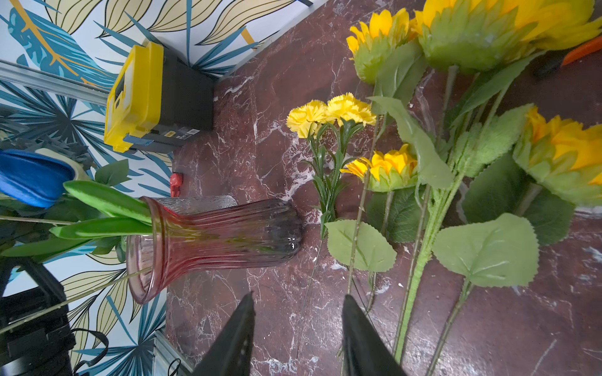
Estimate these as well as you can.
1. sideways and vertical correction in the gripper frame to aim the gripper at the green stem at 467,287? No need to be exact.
17 cm to the right, then 9 cm down.
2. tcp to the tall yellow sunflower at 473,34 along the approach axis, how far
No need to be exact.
13 cm.
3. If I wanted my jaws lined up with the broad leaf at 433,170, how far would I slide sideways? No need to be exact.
12 cm to the right.
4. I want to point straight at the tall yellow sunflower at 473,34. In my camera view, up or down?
Up.
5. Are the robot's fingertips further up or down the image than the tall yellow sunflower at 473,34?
Down.
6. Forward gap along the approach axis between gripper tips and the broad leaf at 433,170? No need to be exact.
11 cm.
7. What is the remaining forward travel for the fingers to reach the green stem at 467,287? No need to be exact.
8 cm.
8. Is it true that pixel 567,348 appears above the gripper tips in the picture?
No.
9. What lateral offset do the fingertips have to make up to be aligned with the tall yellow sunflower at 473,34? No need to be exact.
14 cm to the right.
